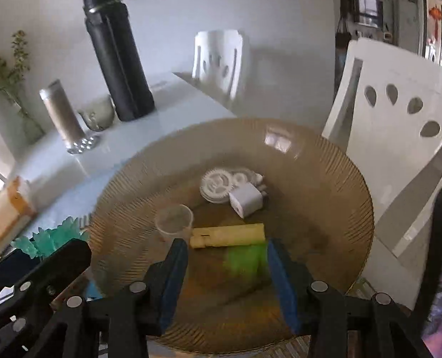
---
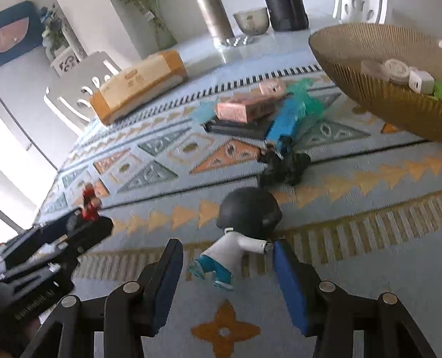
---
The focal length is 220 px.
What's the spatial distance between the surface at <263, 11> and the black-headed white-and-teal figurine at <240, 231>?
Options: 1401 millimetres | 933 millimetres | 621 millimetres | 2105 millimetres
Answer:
621 millimetres
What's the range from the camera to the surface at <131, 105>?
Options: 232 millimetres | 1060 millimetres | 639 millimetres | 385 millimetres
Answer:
385 millimetres
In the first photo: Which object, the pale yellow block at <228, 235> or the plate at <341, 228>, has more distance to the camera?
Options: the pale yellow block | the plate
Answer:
the pale yellow block
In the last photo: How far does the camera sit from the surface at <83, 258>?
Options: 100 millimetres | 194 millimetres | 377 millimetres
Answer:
194 millimetres
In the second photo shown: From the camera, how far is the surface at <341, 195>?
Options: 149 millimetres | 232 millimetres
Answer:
149 millimetres
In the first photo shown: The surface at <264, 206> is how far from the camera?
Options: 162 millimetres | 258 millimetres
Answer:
258 millimetres
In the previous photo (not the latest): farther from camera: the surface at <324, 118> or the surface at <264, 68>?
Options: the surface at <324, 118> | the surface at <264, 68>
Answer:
the surface at <324, 118>
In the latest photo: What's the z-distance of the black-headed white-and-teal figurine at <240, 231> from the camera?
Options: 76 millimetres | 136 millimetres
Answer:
136 millimetres
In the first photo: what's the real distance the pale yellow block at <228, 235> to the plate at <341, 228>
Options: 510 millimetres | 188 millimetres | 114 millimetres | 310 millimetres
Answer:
114 millimetres
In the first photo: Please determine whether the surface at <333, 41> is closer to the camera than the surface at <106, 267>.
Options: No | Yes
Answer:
No
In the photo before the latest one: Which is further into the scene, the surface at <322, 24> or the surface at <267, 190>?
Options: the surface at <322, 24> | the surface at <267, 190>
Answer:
the surface at <322, 24>
